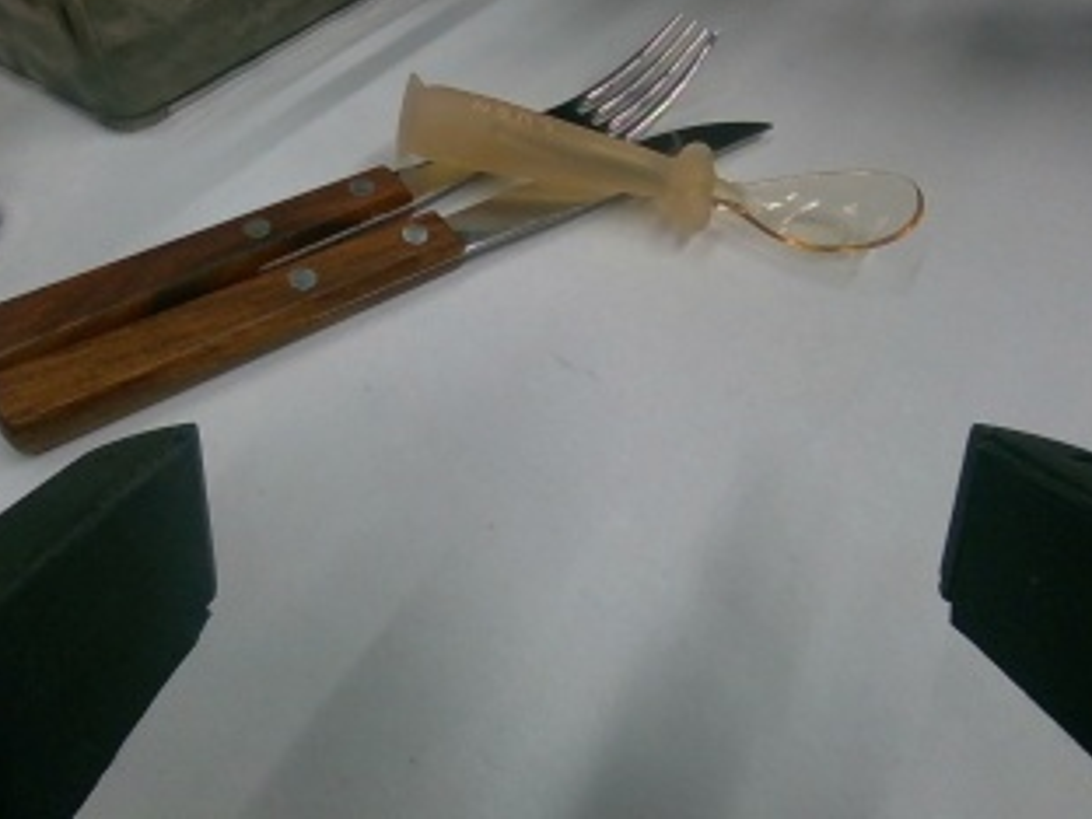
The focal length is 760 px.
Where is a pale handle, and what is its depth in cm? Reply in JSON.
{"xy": [463, 127], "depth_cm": 18.0}
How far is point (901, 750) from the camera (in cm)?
12.1
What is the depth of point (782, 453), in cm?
15.5
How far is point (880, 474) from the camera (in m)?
0.15
